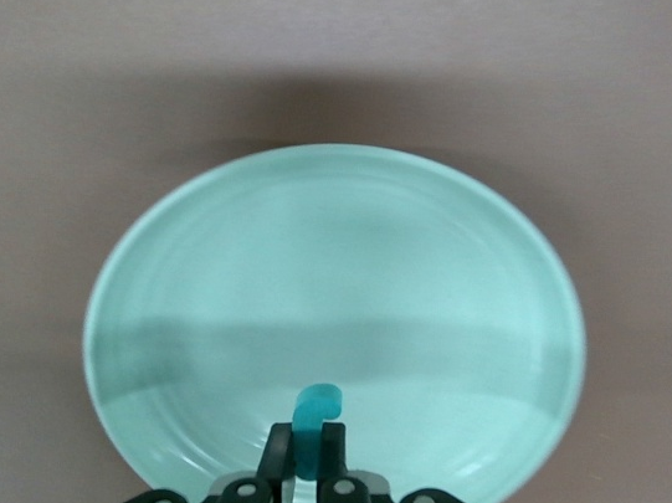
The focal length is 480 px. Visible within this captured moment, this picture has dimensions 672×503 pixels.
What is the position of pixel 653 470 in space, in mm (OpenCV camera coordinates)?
(167, 115, 246)

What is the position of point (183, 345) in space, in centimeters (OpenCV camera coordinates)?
(-6.7, 4.1, 20.9)

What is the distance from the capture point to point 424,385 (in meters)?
0.218

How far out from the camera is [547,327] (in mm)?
191

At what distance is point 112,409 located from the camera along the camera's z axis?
199 mm

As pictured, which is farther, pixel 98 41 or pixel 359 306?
pixel 359 306

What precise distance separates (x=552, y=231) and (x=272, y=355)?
13.0 centimetres

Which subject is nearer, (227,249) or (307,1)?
(307,1)

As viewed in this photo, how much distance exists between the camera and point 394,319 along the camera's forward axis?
0.206m

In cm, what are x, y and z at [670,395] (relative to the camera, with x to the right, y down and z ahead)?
(16.2, 7.0, 22.8)

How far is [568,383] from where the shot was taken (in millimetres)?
192

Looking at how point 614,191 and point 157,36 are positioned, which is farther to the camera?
point 614,191

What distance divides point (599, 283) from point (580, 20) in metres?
0.105

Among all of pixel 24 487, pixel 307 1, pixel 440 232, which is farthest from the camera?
pixel 24 487

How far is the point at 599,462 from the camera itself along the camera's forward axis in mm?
244

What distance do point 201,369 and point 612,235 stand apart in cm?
18.5

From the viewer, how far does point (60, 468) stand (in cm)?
24.5

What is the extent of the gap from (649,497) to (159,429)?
25.9 cm

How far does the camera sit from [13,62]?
0.562 feet

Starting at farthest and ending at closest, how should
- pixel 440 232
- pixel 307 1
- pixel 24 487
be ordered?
pixel 24 487, pixel 440 232, pixel 307 1

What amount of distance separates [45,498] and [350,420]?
0.174 m

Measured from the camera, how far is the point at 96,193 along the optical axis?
0.189 m

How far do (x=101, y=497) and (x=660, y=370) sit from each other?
0.291 m
